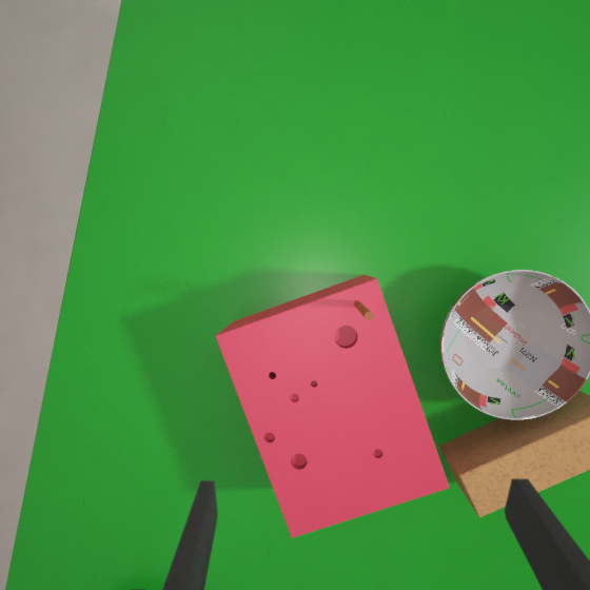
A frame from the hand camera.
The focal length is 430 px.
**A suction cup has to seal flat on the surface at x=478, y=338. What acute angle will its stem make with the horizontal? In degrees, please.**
90

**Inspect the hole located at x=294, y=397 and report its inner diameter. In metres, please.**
0.006

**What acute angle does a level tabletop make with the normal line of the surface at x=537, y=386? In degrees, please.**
43

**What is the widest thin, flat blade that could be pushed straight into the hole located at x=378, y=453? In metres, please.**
0.007

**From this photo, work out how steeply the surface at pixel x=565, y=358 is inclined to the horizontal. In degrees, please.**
51

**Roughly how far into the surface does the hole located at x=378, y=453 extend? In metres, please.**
0.003

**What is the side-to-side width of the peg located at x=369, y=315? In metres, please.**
0.005

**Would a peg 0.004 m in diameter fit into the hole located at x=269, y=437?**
Yes

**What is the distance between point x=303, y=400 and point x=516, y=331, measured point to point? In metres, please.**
0.184

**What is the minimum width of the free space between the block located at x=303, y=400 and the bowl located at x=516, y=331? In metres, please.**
0.028

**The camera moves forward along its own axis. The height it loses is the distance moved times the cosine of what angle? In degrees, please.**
5

